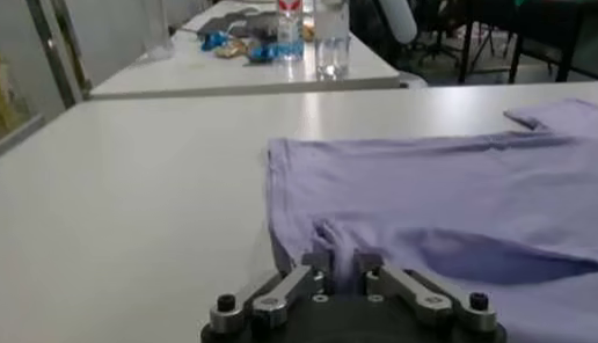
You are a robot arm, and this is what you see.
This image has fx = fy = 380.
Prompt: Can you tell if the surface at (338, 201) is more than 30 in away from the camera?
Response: nope

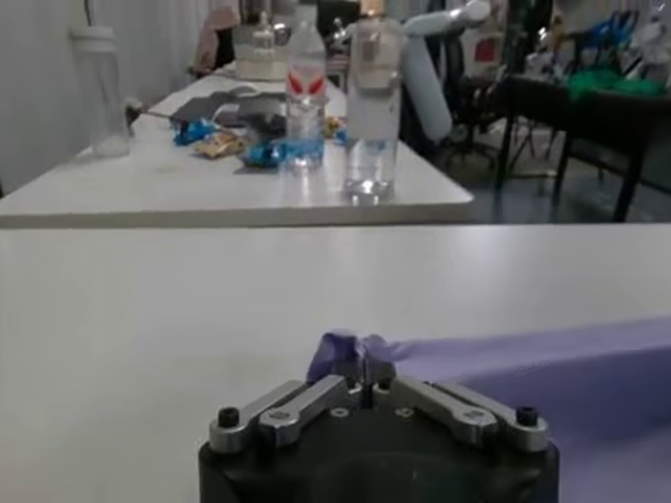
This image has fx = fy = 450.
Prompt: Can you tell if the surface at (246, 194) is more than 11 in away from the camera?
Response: yep

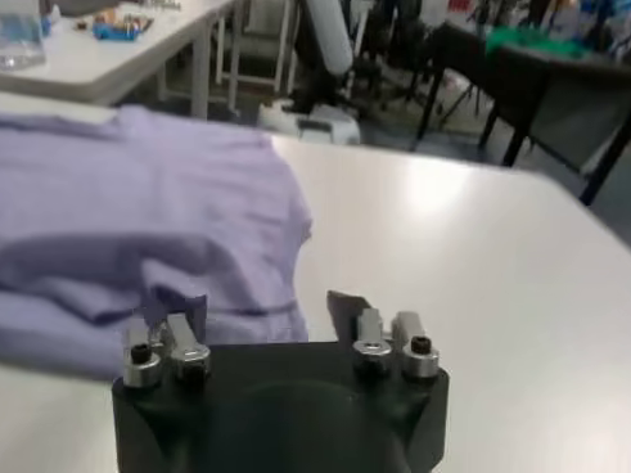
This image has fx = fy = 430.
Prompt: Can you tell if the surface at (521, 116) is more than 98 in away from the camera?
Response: nope

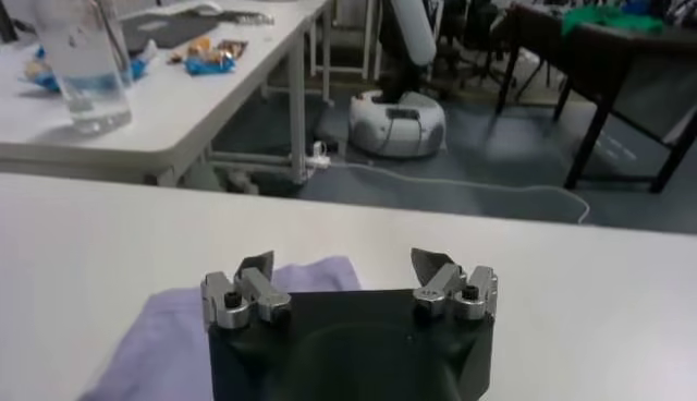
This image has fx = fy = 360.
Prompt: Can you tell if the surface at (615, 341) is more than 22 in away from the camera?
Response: nope

